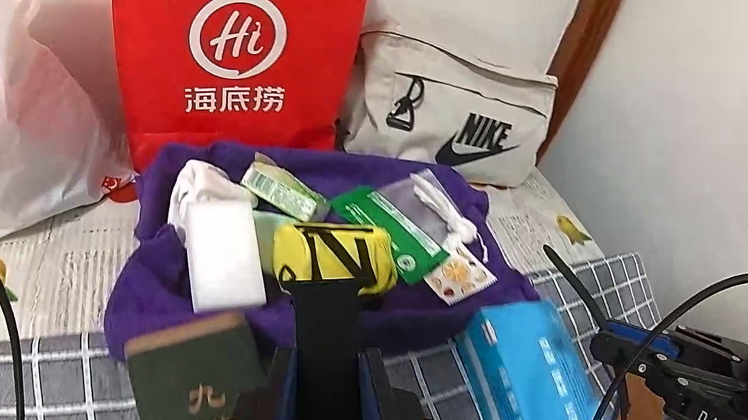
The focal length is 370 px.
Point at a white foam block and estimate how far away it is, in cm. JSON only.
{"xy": [222, 244], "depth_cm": 25.6}
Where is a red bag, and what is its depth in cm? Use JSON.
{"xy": [239, 11], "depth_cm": 25.5}
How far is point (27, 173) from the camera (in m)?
0.23
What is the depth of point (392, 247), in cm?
35.5
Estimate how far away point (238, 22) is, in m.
0.26
